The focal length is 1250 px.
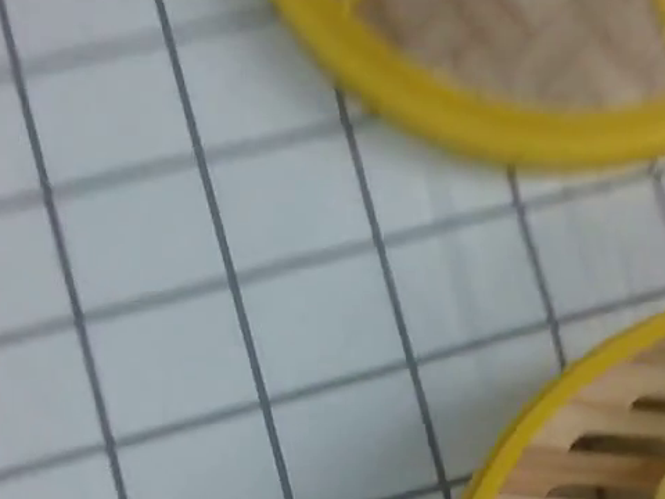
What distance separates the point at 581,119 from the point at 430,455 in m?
0.115

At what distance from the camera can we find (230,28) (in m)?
0.419

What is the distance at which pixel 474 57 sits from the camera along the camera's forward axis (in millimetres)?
393

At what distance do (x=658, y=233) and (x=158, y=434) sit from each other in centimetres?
17.1

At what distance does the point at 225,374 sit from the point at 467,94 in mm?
116

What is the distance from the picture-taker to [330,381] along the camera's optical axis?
0.395 m

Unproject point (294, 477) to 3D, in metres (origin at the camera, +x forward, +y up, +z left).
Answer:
(0.389, -0.071, 0.012)

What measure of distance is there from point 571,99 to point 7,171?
17.7 centimetres

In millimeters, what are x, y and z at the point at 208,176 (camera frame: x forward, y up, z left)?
(410, 23, 39)

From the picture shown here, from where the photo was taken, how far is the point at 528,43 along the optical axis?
39.1 centimetres

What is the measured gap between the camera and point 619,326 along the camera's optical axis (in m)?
0.395

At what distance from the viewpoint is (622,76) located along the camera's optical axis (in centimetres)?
38.8

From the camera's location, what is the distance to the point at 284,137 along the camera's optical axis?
412mm

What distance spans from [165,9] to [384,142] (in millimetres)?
82

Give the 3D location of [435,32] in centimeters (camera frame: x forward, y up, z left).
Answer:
(39.4, 6.7, -3.2)

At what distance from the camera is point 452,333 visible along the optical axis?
39.7 cm

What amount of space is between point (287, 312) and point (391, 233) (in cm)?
4.2

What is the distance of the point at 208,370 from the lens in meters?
0.397
